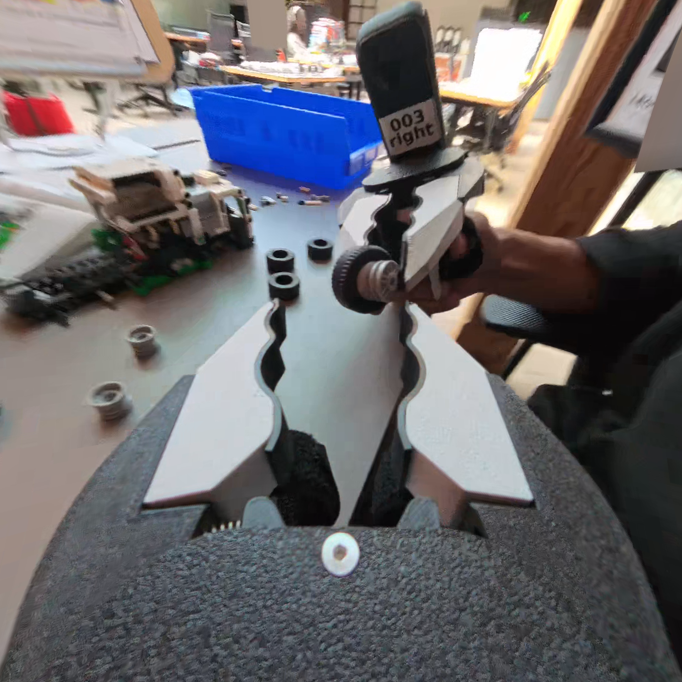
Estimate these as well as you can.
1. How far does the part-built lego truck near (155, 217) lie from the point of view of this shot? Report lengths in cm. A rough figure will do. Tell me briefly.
Along the camera's viewing axis, the part-built lego truck near (155, 217) is 26 cm out.
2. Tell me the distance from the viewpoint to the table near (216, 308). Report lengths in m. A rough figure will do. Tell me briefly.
Looking through the camera, the table near (216, 308) is about 0.27 m away.
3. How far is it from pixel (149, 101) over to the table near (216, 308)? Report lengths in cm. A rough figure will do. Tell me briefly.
The distance of pixel (149, 101) from the table near (216, 308) is about 585 cm.
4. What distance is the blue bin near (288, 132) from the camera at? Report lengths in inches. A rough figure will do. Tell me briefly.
From the lens, the blue bin near (288, 132) is about 19 in away.
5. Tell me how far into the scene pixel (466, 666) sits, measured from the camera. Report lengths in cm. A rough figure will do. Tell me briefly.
Pixel (466, 666) lies at roughly 4 cm from the camera.
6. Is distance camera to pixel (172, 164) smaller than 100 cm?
Yes.
